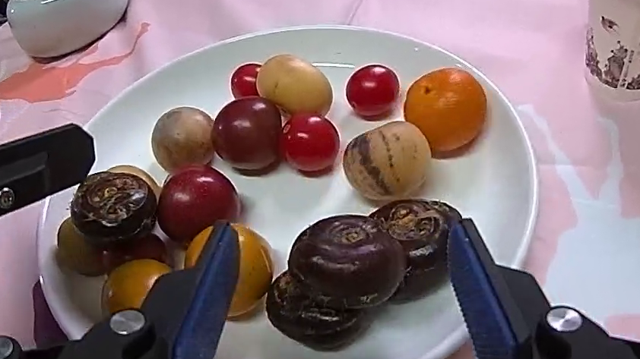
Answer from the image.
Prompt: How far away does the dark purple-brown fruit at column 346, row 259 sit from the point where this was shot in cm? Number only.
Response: 16

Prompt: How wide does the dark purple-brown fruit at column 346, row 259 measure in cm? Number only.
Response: 4

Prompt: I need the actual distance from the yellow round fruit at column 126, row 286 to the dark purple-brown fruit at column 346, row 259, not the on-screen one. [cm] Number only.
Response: 9

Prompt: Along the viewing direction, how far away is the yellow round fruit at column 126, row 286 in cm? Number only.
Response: 16

